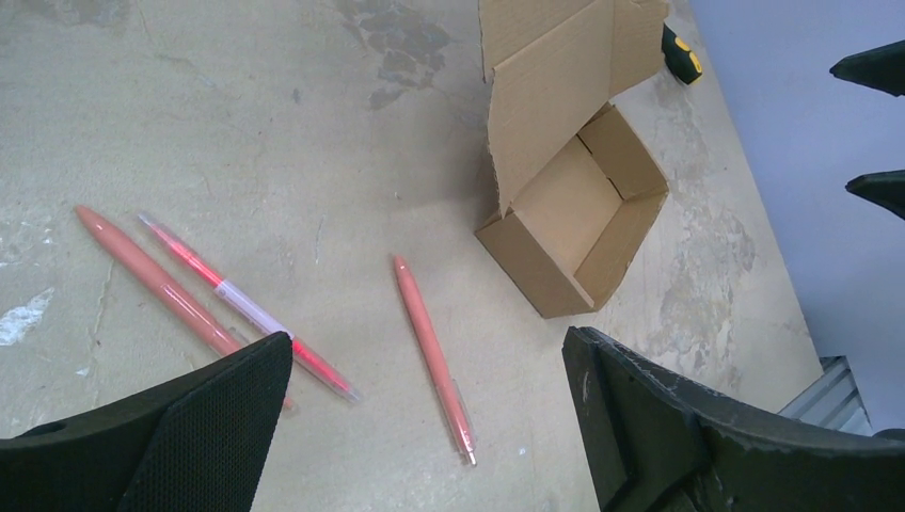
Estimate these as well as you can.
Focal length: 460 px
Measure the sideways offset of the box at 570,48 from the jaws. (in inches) 3.4 inches to the right.
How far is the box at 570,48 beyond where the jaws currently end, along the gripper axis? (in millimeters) 246 millimeters.
